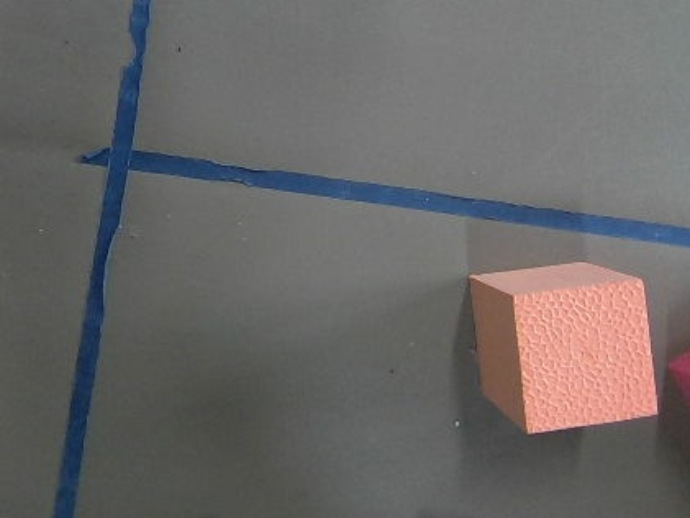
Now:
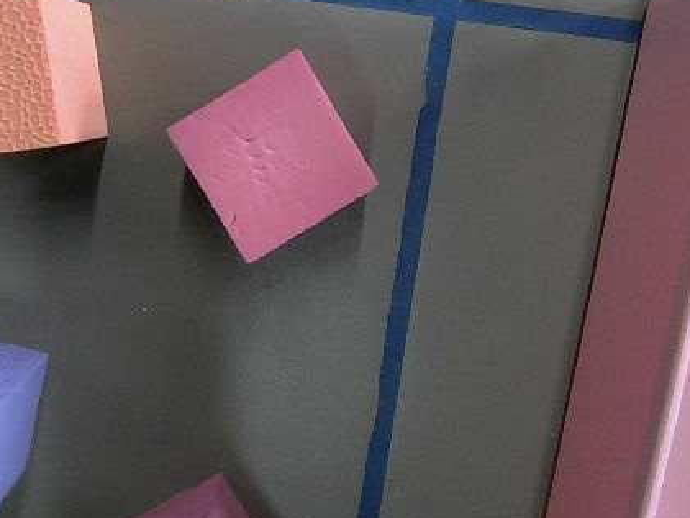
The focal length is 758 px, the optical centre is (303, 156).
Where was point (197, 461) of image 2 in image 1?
out of view
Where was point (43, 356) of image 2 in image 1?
out of view
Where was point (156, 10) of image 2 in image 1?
[640, 267]
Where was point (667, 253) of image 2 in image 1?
out of view
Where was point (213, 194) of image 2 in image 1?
out of view
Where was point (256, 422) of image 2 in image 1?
out of view
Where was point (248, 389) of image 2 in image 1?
out of view
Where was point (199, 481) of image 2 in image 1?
out of view
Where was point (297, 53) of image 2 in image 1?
out of view
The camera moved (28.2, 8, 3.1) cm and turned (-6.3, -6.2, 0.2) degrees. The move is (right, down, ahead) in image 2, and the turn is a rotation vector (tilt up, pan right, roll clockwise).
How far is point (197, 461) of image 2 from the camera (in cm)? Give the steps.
Same point in image 1: out of view, so can't triangulate
Estimated depth ≈ 36.4 cm
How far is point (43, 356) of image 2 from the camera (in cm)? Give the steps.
Same point in image 1: out of view, so can't triangulate
Estimated depth ≈ 35.7 cm
